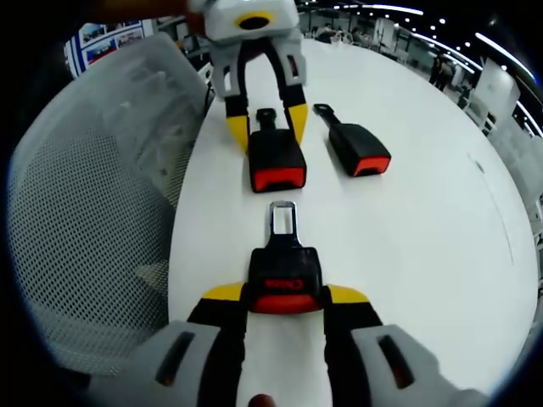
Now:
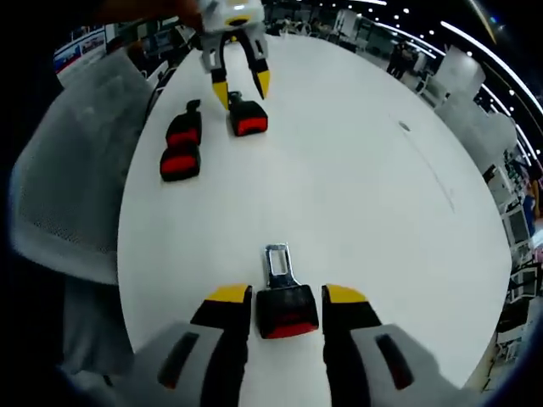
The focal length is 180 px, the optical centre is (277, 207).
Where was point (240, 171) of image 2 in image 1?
[363, 240]
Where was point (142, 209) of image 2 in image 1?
[207, 286]
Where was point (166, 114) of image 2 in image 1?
hidden
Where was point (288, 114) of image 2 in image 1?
[395, 150]
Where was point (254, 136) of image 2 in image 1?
[368, 180]
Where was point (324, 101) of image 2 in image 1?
[418, 133]
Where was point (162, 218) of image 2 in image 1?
hidden
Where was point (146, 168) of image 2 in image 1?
[206, 209]
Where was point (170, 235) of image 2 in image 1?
[263, 337]
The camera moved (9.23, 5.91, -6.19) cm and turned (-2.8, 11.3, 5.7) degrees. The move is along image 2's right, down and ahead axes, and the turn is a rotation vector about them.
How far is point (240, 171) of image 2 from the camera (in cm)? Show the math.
Match in image 1: (363, 240)
Lens distortion: too large to triangulate
Depth ~ 21.5 cm
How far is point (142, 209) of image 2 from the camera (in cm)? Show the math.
Match in image 1: (207, 286)
Lens distortion: too large to triangulate
Depth ~ 17.4 cm
